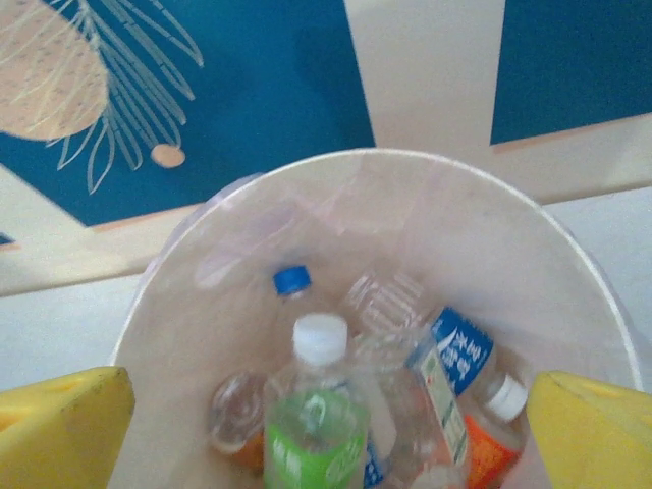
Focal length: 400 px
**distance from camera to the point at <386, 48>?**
Its depth is about 14 inches.

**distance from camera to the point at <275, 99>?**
Its depth is about 15 inches.

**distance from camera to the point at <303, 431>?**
Its depth is about 9 inches.

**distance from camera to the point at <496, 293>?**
Its depth is about 11 inches.

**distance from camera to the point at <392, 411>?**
Its depth is about 11 inches.

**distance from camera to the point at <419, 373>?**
Its depth is about 11 inches.

